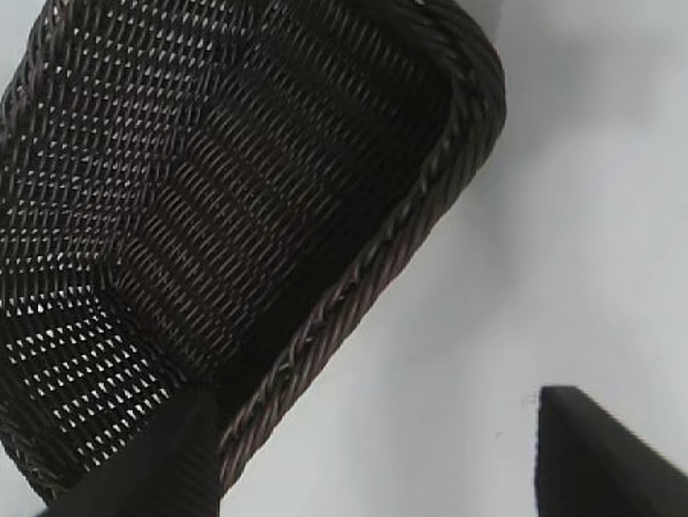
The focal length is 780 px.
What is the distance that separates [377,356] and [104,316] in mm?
153

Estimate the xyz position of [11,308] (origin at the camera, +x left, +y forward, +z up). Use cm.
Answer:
(16.2, 38.9, -2.5)

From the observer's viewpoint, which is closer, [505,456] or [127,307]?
[505,456]

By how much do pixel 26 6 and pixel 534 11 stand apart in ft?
0.98

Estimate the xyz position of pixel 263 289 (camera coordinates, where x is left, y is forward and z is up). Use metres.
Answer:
(0.039, 0.380, -0.015)

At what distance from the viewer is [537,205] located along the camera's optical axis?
1.044 ft

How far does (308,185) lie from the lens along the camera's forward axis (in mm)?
365

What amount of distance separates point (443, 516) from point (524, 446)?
0.05 metres

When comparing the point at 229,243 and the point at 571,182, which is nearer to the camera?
the point at 571,182

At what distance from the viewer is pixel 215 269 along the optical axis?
394 mm

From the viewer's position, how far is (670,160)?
294 millimetres

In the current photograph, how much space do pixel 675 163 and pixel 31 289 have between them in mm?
303

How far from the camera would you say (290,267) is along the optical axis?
372 millimetres

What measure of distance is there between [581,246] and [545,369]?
2.07 inches

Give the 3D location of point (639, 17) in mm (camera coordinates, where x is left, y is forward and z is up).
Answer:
(-113, 297, 92)

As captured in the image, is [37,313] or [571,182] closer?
[571,182]

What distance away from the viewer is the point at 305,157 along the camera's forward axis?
0.37 meters

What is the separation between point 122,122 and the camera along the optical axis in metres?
0.37

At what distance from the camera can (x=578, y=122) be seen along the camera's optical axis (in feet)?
1.01

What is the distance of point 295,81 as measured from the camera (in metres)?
0.37

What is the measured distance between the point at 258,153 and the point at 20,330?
14.4 centimetres
